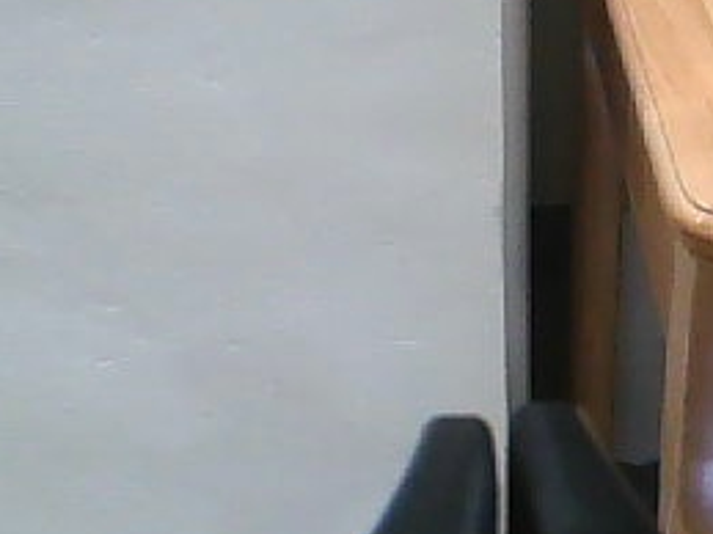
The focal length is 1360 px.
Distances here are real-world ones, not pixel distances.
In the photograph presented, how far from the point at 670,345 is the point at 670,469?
0.087 meters

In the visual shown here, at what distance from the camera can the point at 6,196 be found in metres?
0.866

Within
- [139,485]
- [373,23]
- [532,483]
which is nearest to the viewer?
[532,483]

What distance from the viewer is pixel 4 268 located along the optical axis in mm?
895

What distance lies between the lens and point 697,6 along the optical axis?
0.680 m

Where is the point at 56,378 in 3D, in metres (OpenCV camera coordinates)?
(-0.197, 0.073, 0.943)

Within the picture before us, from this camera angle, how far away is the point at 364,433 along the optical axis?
0.959 meters

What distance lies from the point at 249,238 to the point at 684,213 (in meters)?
0.397

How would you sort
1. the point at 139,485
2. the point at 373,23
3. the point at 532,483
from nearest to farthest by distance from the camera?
the point at 532,483, the point at 373,23, the point at 139,485

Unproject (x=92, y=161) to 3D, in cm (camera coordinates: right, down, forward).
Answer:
(-15.9, -6.5, 84.9)

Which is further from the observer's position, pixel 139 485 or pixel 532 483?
pixel 139 485

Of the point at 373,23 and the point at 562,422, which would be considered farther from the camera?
the point at 373,23

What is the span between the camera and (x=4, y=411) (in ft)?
3.151

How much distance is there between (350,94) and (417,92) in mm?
39

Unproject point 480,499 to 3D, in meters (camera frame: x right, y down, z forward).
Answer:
(0.009, 0.017, 0.101)

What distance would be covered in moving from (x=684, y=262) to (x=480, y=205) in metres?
0.307

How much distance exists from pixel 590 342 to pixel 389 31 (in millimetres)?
451

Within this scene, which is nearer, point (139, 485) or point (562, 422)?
point (562, 422)

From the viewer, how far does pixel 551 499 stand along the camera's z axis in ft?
0.329

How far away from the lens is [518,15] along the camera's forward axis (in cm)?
78.9

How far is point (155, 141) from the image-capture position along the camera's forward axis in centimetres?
83.9

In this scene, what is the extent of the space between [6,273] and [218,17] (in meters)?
0.229

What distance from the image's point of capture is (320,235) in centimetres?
87.1
